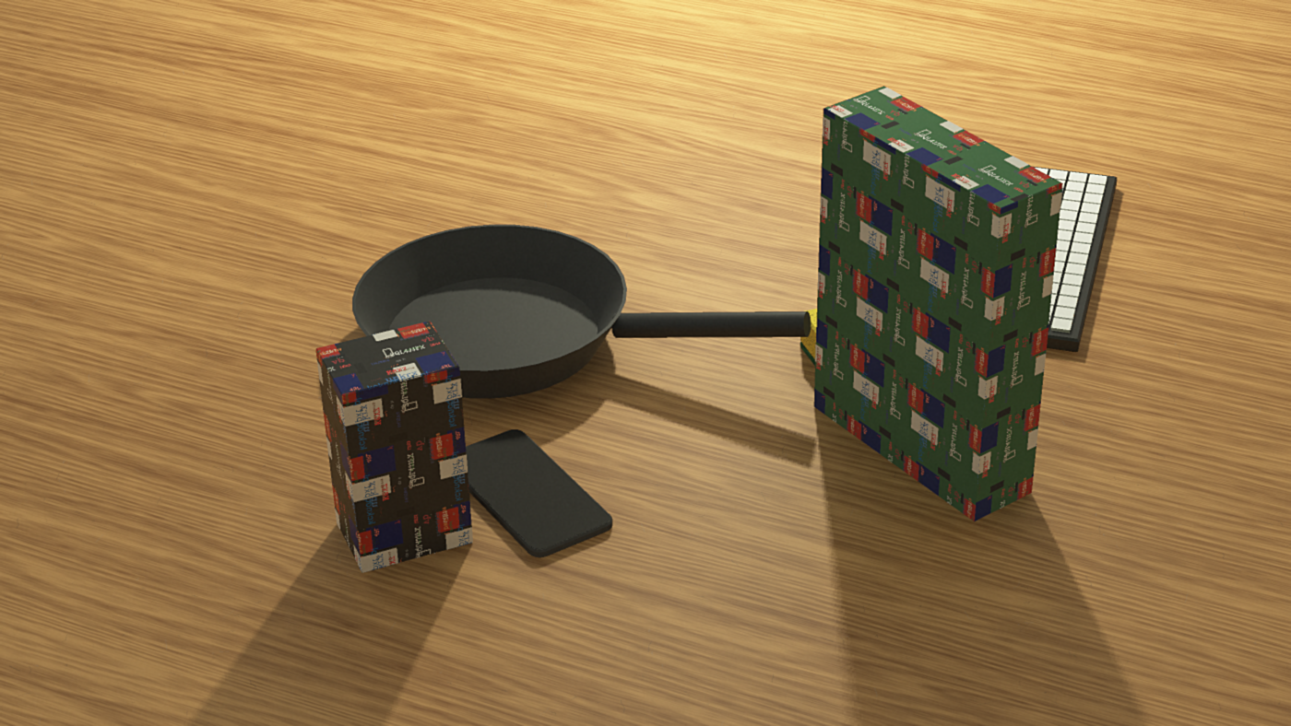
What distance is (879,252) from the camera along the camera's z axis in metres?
1.703

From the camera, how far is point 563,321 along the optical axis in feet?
6.450

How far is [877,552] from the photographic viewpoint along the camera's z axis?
5.558 feet

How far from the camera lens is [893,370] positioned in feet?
5.715

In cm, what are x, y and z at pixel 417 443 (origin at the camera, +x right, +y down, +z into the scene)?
(-16.9, 6.0, 164.0)

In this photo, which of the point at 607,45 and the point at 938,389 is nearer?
the point at 938,389

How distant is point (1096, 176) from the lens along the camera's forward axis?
2140 mm

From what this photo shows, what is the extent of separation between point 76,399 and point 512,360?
373 millimetres

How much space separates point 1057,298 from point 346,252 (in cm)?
65.9

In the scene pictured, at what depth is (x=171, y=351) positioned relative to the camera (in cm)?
194.3

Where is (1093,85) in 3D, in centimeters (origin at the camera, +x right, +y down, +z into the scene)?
(47.4, -29.4, 233.8)

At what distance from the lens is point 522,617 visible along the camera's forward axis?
163.8 cm

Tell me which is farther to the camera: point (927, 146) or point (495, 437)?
point (495, 437)

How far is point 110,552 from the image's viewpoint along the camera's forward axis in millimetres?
1710

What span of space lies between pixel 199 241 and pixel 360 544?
0.542 meters

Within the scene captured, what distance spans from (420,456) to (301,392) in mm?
275

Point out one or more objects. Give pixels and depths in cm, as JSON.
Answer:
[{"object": "phone", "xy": [532, 495], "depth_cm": 174.8}]

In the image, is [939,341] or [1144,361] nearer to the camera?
[939,341]
